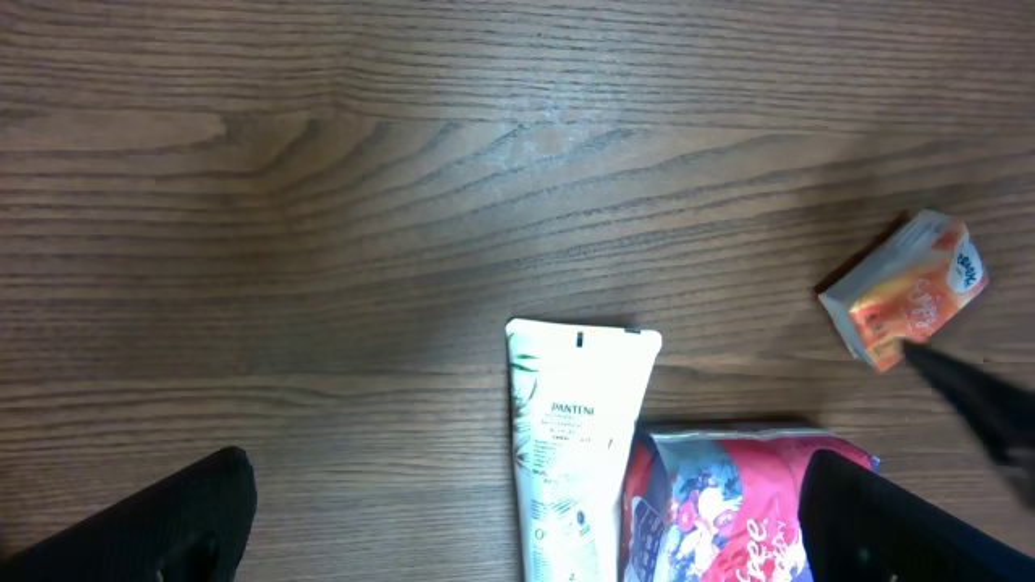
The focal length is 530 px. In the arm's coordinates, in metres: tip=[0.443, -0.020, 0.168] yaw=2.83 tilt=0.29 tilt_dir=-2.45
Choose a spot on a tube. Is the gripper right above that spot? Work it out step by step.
Tube: pixel (579, 364)
Spot straight below the gripper: (463, 286)
Error right in the image ≈ 0.056 m
Error up in the image ≈ -0.036 m
Image right, in the arm's axes = (cos(yaw), sin(yaw)) = (cos(2.83), sin(2.83)) = (-0.952, 0.307)
Image up, in the arm's axes = (-sin(yaw), cos(yaw)) = (-0.307, -0.952)
Move = error right × image right + error up × image up = 0.056 × (-0.952, 0.307) + (-0.036) × (-0.307, -0.952) = (-0.042, 0.051) m
Target = tip + move = (0.443, -0.020) + (-0.042, 0.051) = (0.401, 0.031) m
Length of the move = √((-0.042)² + 0.051²) = 0.066 m
Lined up (within 0.02 m)? 0.066 ≥ 0.02, so no
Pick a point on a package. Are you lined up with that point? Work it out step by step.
Package: pixel (914, 282)
Spot straight below the gripper: (463, 286)
Error right in the image ≈ 0.224 m
Error up in the image ≈ 0.005 m
Image right, in the arm's axes = (cos(yaw), sin(yaw)) = (cos(2.83), sin(2.83)) = (-0.952, 0.307)
Image up, in the arm's axes = (-sin(yaw), cos(yaw)) = (-0.307, -0.952)
Move = error right × image right + error up × image up = 0.224 × (-0.952, 0.307) + 0.005 × (-0.307, -0.952) = (-0.215, 0.064) m
Target = tip + move = (0.443, -0.020) + (-0.215, 0.064) = (0.228, 0.044) m
Length of the move = √((-0.215)² + 0.064²) = 0.224 m
Lined up (within 0.02 m)? 0.224 ≥ 0.02, so no
